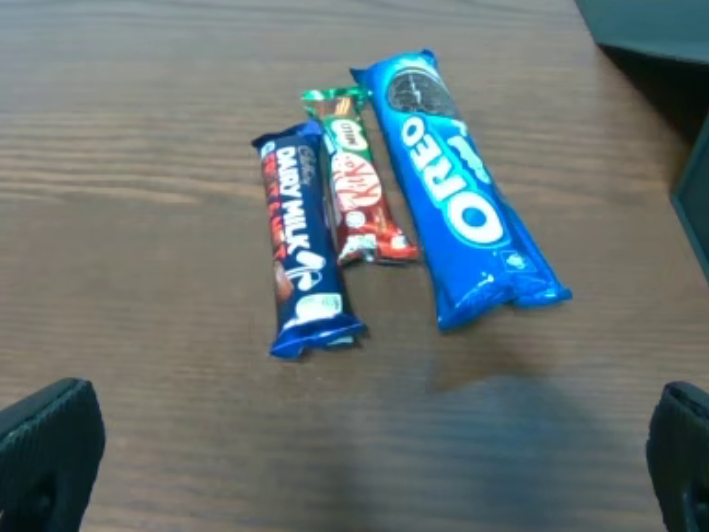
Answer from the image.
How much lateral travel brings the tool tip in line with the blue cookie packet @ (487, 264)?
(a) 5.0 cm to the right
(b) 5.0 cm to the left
(a)

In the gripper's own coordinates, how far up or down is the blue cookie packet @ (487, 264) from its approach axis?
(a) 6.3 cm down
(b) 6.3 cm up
(a)

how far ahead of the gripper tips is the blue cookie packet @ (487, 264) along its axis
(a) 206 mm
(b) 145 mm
(b)

